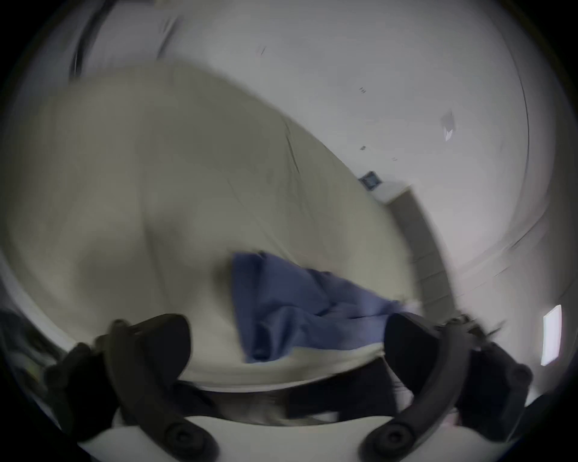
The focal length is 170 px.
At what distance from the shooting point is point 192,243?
7.15 inches

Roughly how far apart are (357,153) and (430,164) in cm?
74.4

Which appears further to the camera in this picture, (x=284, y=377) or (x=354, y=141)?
(x=354, y=141)

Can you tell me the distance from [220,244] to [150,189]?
0.12 metres

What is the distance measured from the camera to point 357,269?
0.44 metres

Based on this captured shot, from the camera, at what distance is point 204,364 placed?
0.409 ft

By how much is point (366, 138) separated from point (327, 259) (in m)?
1.11

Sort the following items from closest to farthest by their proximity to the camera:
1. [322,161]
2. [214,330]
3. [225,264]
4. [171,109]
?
1. [214,330]
2. [225,264]
3. [171,109]
4. [322,161]

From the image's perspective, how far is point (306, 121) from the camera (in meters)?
0.98

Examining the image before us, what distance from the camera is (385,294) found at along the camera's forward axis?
20.44 inches

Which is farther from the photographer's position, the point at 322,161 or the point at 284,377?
the point at 322,161

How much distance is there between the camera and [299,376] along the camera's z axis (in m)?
0.19

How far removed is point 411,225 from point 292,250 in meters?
1.26

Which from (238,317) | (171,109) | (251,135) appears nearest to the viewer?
(238,317)

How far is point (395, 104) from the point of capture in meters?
0.80

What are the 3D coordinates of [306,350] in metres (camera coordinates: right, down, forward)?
(0.026, 0.178, 0.217)

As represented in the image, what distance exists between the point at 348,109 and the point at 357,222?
32.41 inches

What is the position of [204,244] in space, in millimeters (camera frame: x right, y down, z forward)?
(-103, 15, 192)

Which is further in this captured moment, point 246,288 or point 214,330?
point 246,288

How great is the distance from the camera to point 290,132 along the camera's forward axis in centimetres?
67.2

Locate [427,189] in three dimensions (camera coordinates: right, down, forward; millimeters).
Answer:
(1351, -417, 1290)

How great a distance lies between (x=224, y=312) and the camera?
0.17 m

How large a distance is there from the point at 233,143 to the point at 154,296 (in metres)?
0.34
